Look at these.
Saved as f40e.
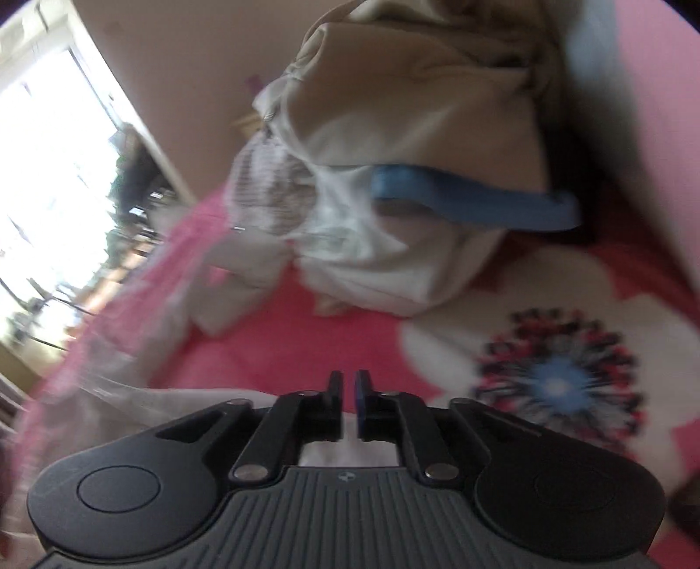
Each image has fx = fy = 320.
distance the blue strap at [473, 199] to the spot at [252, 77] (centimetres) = 164.7
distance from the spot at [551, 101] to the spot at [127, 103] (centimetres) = 175.0
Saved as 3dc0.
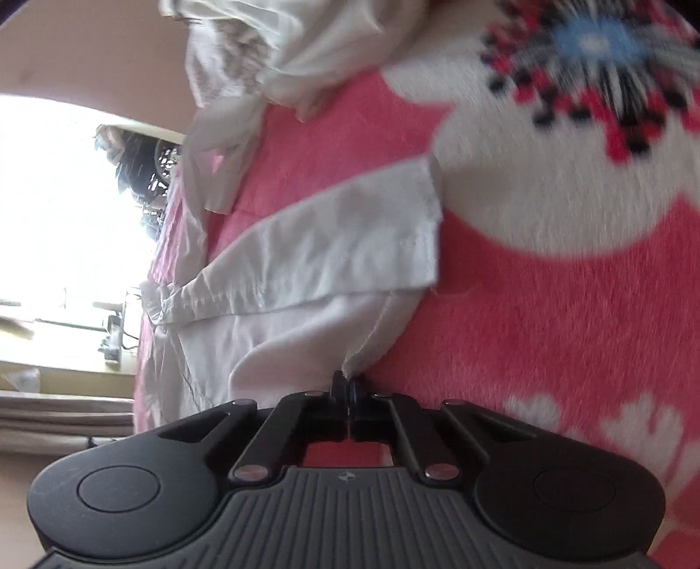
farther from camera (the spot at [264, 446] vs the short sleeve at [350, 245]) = short sleeve at [350, 245]
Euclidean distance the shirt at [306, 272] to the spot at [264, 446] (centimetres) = 12.1
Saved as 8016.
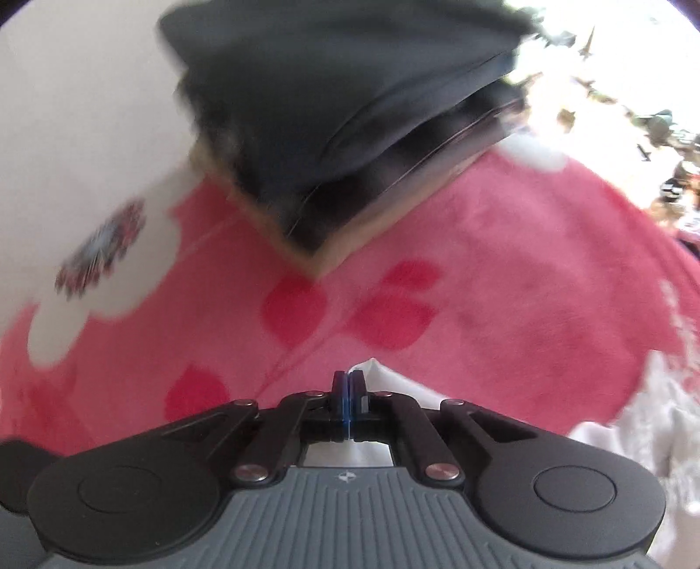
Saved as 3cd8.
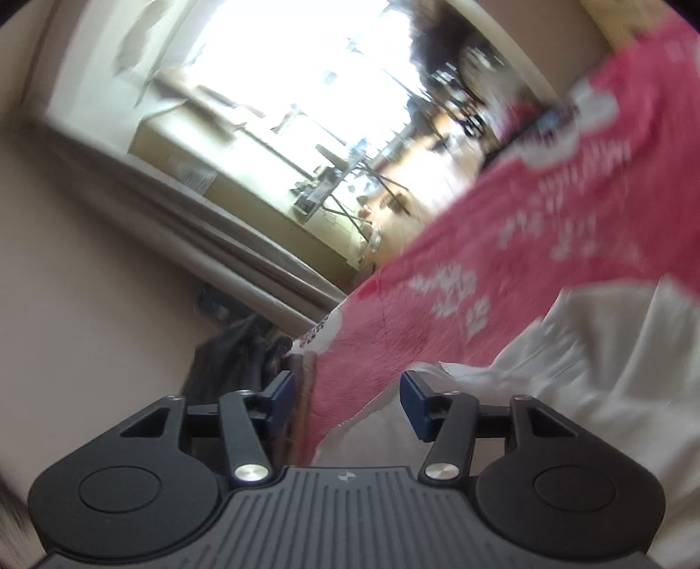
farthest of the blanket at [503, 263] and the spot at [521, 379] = blanket at [503, 263]
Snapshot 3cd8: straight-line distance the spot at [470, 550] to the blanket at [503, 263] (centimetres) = 36.5
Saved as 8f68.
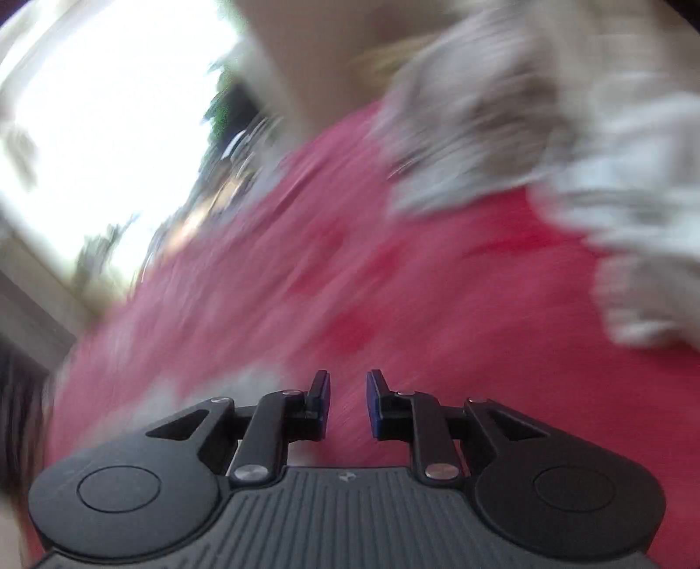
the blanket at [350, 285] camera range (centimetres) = 24.0
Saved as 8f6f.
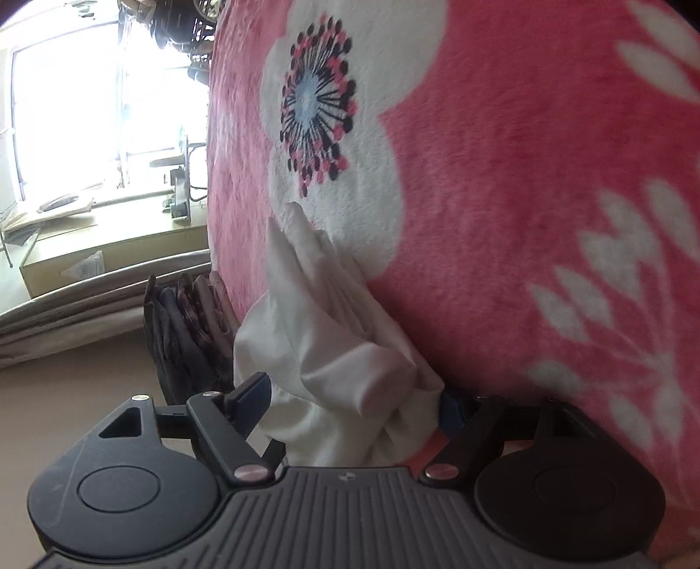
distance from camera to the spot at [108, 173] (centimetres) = 222.0
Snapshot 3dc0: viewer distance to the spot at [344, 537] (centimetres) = 4.1
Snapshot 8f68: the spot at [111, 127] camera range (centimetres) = 179.1
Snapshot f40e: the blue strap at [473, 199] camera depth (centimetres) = 21.5
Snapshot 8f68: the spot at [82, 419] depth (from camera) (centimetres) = 34.8
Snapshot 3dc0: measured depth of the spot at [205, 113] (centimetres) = 30.8
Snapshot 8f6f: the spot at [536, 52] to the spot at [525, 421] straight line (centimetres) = 10.3
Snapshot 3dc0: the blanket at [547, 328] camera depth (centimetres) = 9.0
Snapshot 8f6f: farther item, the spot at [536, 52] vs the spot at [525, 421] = spot at [525, 421]
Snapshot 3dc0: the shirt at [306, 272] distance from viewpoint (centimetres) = 17.6
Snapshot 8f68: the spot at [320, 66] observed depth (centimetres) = 116.3
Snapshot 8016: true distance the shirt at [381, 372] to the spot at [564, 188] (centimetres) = 25.8
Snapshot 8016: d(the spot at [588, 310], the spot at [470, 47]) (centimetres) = 19.9
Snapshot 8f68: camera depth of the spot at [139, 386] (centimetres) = 31.0
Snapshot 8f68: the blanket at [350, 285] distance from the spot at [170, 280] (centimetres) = 33.2
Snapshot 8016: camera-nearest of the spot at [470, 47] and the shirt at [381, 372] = spot at [470, 47]
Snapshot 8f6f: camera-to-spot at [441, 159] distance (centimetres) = 10.2
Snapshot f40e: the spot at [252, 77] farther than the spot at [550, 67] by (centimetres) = 113.6
